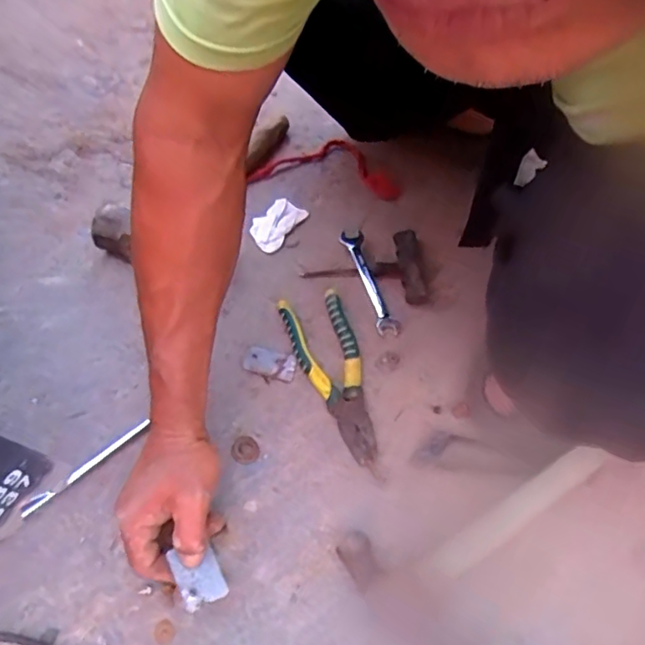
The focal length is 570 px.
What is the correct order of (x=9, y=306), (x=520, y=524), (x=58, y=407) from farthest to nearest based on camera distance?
1. (x=9, y=306)
2. (x=58, y=407)
3. (x=520, y=524)

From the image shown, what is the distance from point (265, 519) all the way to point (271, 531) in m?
0.013

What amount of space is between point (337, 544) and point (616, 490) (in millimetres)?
269

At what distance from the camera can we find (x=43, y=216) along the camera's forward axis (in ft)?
2.270

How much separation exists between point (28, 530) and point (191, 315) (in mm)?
252

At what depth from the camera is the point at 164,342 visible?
1.464ft

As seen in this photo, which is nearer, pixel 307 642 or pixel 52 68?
pixel 307 642

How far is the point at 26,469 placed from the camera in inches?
15.26

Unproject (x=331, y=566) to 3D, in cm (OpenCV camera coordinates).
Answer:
(0.8, 21.2, 49.4)

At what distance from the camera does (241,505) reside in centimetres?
52.6

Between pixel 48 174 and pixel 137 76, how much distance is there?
9.30 inches

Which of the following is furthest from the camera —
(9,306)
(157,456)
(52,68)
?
(52,68)

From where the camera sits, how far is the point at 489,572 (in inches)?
19.64

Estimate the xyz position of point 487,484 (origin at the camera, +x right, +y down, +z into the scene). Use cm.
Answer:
(15.3, 15.0, 52.8)

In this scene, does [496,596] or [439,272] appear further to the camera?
[439,272]

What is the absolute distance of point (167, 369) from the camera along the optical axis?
45.1cm

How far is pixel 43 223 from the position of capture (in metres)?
0.685

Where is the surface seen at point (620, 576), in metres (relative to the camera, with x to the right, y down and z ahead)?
(0.263, 0.224, 0.503)

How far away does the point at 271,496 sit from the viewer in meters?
0.533

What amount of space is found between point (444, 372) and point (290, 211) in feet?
0.917

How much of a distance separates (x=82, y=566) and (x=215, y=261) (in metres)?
0.288

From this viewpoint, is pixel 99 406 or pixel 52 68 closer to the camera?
pixel 99 406

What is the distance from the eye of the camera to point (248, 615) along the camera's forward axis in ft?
1.558
